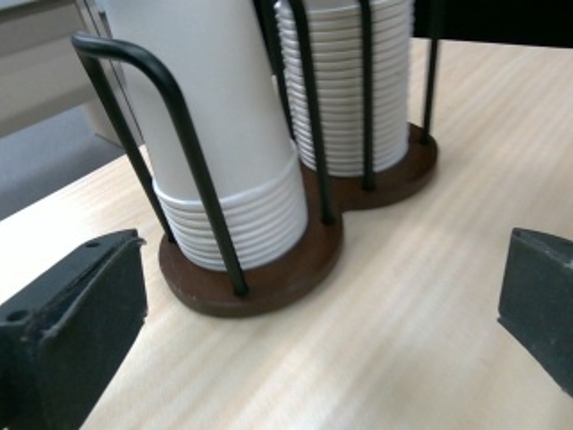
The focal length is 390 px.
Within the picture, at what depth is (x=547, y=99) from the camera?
0.307 m

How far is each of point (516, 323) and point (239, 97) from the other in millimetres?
122

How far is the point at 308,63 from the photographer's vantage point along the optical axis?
0.165 metres

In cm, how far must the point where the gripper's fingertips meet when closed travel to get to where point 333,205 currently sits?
10.1

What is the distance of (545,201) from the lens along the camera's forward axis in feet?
0.718

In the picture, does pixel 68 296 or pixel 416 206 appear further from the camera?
pixel 416 206

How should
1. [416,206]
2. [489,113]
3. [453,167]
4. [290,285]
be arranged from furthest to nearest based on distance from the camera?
[489,113] → [453,167] → [416,206] → [290,285]

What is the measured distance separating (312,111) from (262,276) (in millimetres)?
82

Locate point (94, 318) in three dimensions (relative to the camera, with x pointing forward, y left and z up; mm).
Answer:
(71, 35, -19)

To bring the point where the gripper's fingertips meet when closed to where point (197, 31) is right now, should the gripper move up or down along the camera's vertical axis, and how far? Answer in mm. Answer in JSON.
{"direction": "up", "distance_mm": 73}

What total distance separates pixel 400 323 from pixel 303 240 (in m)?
0.064

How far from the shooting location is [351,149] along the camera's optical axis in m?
0.233

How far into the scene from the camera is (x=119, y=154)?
1.812 meters

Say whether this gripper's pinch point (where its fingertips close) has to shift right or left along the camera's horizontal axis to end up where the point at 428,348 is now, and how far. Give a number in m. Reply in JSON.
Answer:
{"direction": "right", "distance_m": 0.049}

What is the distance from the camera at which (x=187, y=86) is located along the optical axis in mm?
146

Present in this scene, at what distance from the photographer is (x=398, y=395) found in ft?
0.490

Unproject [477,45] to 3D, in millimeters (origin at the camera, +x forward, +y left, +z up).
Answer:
(421, -209, 186)

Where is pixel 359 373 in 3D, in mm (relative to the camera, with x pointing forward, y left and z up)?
(158, -30, -65)

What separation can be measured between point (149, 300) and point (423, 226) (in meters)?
0.156

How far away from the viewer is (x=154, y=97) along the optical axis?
14.7 centimetres

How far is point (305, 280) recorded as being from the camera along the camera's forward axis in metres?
0.188

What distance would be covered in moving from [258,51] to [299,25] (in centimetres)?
1.9

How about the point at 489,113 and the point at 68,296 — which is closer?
the point at 68,296

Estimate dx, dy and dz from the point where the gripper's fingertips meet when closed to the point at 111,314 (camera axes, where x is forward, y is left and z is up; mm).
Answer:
(-36, 46, -12)

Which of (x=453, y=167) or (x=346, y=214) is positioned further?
(x=453, y=167)

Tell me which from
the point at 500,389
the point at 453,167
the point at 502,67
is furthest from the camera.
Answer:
the point at 502,67

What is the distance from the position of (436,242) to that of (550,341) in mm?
135
